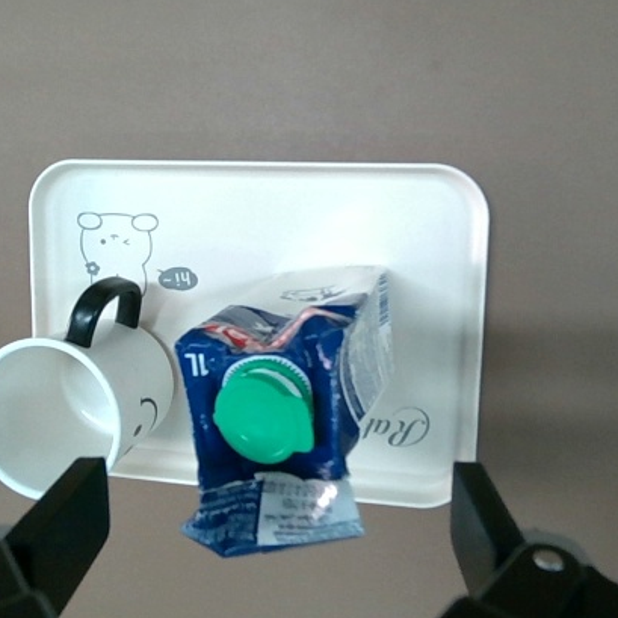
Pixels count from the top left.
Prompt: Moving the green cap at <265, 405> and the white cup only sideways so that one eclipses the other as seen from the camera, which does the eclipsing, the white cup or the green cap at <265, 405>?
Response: the green cap

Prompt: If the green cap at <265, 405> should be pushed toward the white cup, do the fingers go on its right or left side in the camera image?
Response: right

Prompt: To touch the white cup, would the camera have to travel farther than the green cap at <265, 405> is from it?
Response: yes

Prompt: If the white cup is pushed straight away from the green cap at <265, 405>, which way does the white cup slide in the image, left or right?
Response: left

